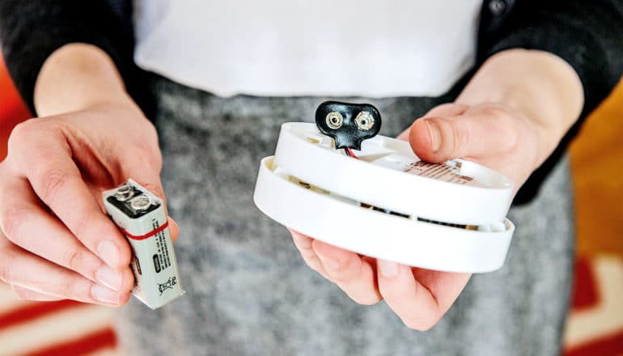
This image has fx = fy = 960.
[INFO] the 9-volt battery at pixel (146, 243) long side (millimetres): 48
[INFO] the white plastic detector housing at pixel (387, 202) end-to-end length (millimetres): 94
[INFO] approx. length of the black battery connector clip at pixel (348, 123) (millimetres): 26
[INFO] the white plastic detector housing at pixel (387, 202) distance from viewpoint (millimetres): 345
